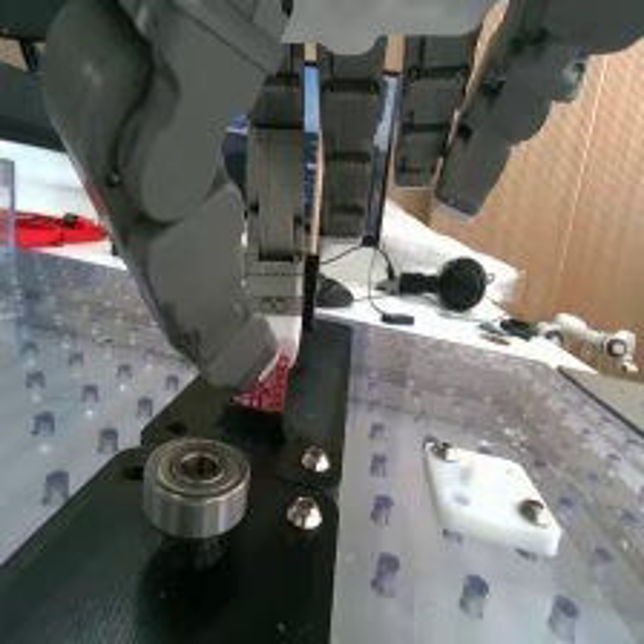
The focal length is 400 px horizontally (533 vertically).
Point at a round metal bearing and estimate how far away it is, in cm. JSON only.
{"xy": [196, 487], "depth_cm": 8.5}
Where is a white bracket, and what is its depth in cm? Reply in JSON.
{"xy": [493, 498], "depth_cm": 13.4}
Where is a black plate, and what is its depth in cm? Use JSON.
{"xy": [107, 553], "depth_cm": 8.8}
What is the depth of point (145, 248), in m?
0.072
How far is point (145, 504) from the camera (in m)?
0.085
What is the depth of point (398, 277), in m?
1.038
